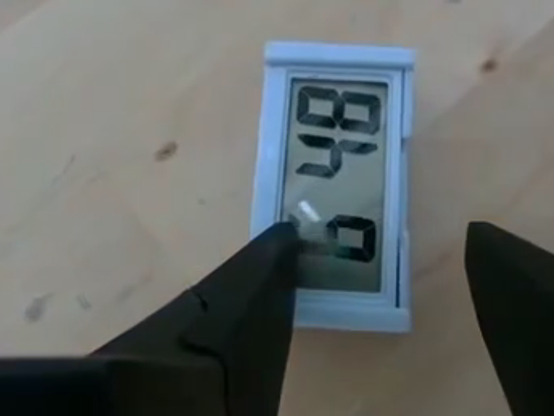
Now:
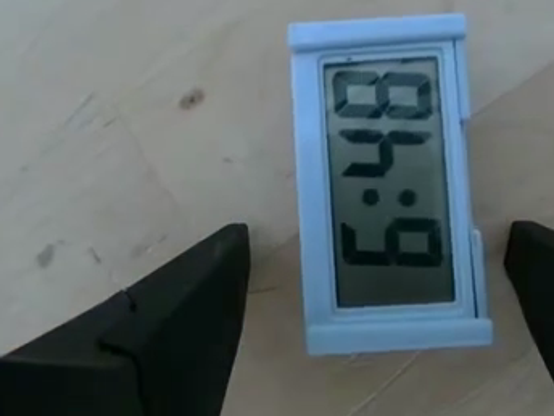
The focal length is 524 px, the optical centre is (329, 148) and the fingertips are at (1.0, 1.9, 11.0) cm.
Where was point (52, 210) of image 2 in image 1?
[41, 266]
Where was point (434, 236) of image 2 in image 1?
[369, 234]
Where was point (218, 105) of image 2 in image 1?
[190, 154]
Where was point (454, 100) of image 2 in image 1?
[398, 119]
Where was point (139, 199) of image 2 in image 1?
[123, 245]
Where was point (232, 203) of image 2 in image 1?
[208, 239]
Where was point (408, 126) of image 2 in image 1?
[357, 137]
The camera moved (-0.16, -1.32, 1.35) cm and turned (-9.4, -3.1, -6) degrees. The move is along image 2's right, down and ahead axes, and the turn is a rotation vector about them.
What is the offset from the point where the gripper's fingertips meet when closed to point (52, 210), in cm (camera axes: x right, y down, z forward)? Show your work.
Same point in image 1: (41, 266)
Lens distortion: small
With the camera's turn undone = (41, 266) rotated by (9.4, 3.1, 6) degrees = (76, 149)
Parallax in y = 149 - 210 = -61 px
Pixels from centre = 149 - 148 = 1 px
Depth = (focal length * move down - pixels from centre * move ahead) / parallax = (524 * (-1.32) - 1 * 1.35) / (-61) = (-691.68 - 1.35) / (-61) = -693.03 / (-61) = 11.4 cm
Right of the camera = (x - centre x) * depth / focal length = (52 - 329) * 11.4 / 524 = -6.0 cm
Down from the camera = (y - centre y) * depth / focal length = (210 - 148) * 11.4 / 524 = 1.3 cm
From the fingertips = (right, down, depth) - fingertips = (-6.0, 1.3, 11.4) - (1.0, 1.9, 11.0) = (-7.0, -0.6, 0.4) cm
If I closed now, would that point be between the fingertips? no
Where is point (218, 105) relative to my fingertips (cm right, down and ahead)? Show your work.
Same point in image 1: (190, 154)
Lens distortion: small
With the camera's turn undone = (190, 154) rotated by (9.4, 3.1, 6) degrees = (223, 55)
Parallax in y = 55 - 105 = -50 px
Pixels from centre = 55 - 148 = -93 px
Depth = (focal length * move down - pixels from centre * move ahead) / parallax = (524 * (-1.32) - (-93) * 1.35) / (-50) = (-691.68 - (-125.55)) / (-50) = -566.13 / (-50) = 11.3 cm
Right of the camera = (x - centre x) * depth / focal length = (218 - 329) * 11.3 / 524 = -2.4 cm
Down from the camera = (y - centre y) * depth / focal length = (105 - 148) * 11.3 / 524 = -0.9 cm
From the fingertips = (right, down, depth) - fingertips = (-2.4, -0.9, 11.3) - (1.0, 1.9, 11.0) = (-3.4, -2.8, 0.3) cm
If I closed now, would that point be between the fingertips? no
